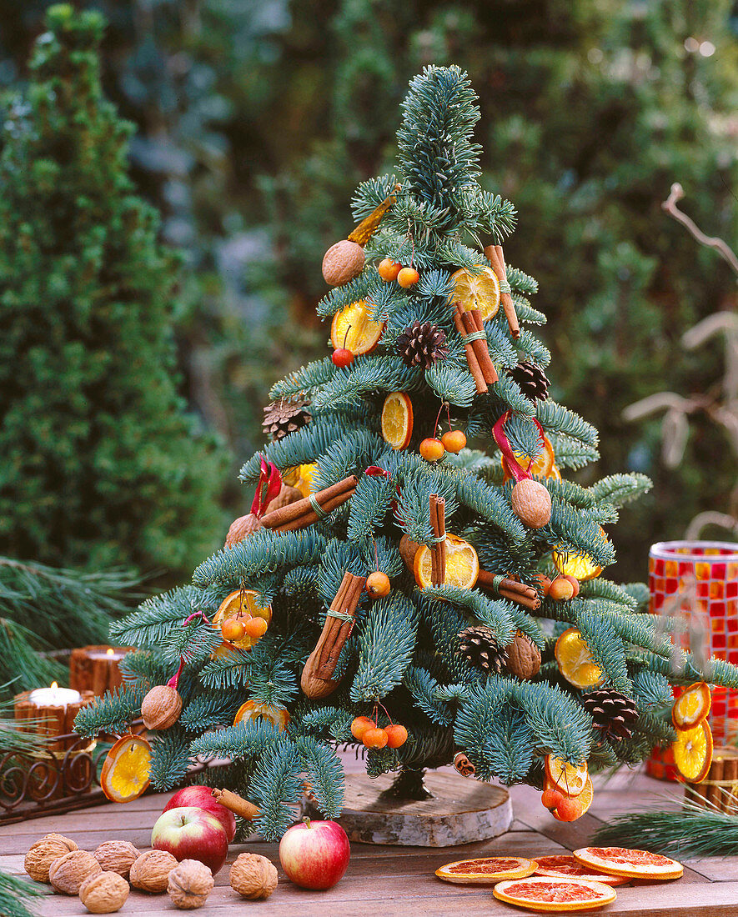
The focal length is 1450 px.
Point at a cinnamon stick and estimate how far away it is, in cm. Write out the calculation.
Pixel: (503, 278)
Opposite edges: (492, 245), (516, 339)
Apparent span = √((516 − 492)² + (339 − 245)²) = 97 px
True span ≈ 7.9 cm
Distance = focal length × true span ÷ apparent span = 1450 × 7.9 ÷ 97 = 118.1 cm
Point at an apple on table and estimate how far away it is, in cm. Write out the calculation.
Pixel: (192, 836)
Opposite edges: (156, 821), (228, 851)
Apparent span = √((228 − 156)² + (851 − 821)²) = 78 px
True span ≈ 5.6 cm
Distance = focal length × true span ÷ apparent span = 1450 × 5.6 ÷ 78 = 104.1 cm
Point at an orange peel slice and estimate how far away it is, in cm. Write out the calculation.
Pixel: (454, 564)
Opposite edges: (413, 568), (479, 561)
Apparent span = √((479 − 413)² + (568 − 561)²) = 66 px
True span ≈ 5.1 cm
Distance = focal length × true span ÷ apparent span = 1450 × 5.1 ÷ 66 = 112.0 cm
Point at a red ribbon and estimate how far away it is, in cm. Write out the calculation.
Pixel: (508, 448)
Opposite edges: (505, 411), (523, 479)
Apparent span = √((523 − 505)² + (479 − 411)²) = 70 px
True span ≈ 5.5 cm
Distance = focal length × true span ÷ apparent span = 1450 × 5.5 ÷ 70 = 113.9 cm
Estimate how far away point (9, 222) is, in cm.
149.7
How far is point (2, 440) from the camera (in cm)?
148.5
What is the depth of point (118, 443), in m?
1.525
